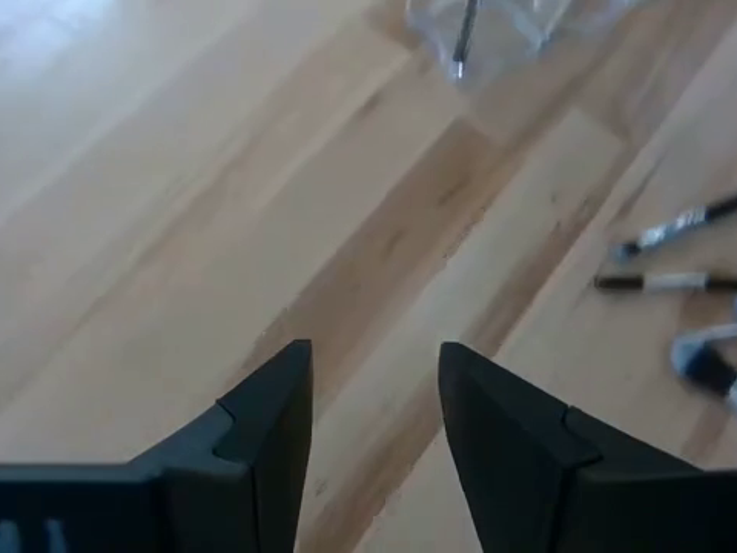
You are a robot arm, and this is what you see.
In this image, which is closer: point (455,475) or point (45,88)?
Point (455,475).
Work out how far point (214,59) is from the camera's viewpoint.
27.0 cm.
How much farther from the viewer is point (281,46) than point (40,294)?
5.6 cm.
